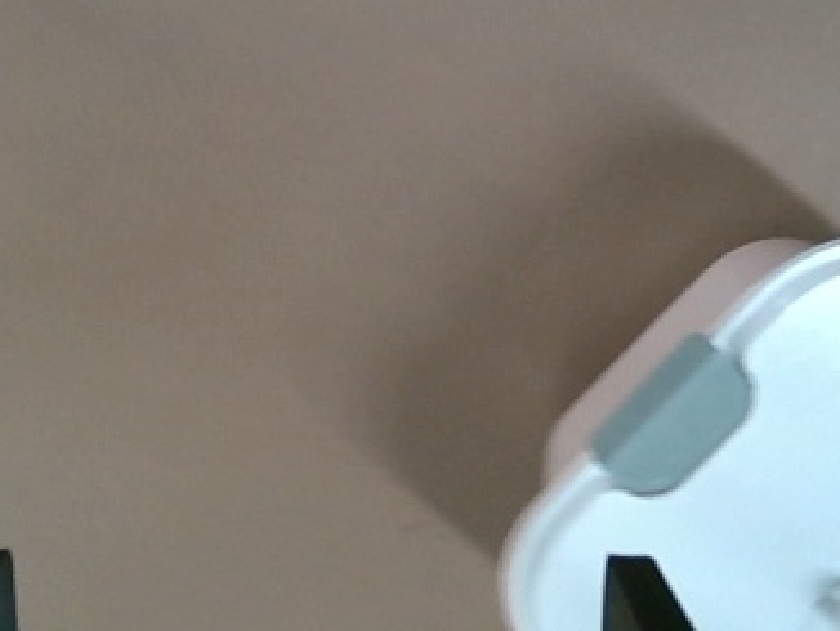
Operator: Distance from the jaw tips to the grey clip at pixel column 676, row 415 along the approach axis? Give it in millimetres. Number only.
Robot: 212
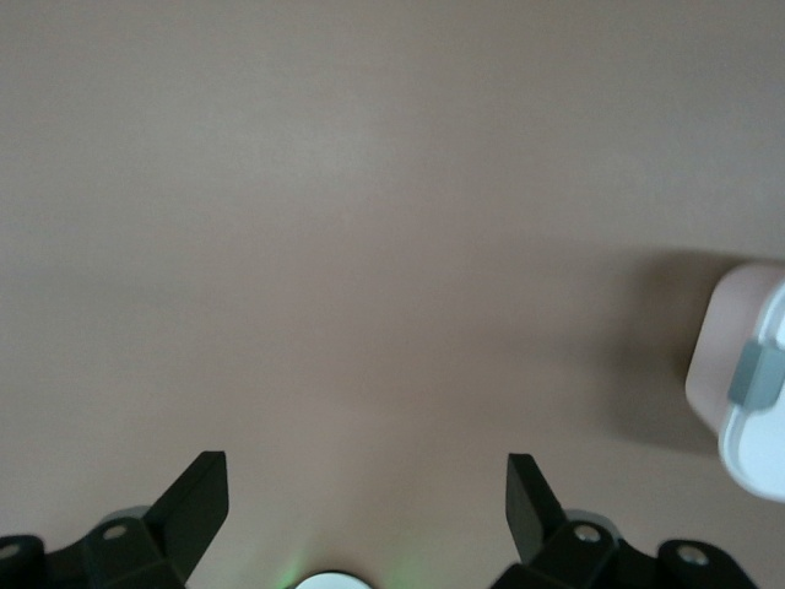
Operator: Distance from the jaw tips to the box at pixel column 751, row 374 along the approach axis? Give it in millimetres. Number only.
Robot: 262
